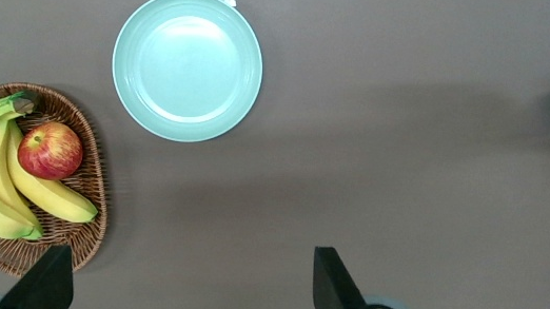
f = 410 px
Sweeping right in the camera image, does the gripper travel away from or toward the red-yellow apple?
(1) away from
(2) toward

1

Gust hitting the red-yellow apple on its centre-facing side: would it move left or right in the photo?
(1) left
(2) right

1

